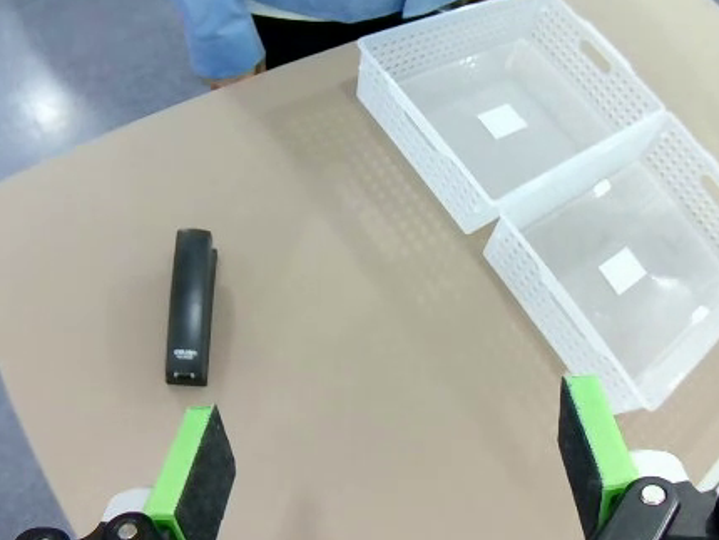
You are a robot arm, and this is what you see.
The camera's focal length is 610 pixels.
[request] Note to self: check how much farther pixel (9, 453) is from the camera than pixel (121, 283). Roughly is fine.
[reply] ~69cm
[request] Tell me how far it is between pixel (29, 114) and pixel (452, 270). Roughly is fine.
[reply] ~156cm
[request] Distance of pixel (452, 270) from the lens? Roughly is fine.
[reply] ~55cm
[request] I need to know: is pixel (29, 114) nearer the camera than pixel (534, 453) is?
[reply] no
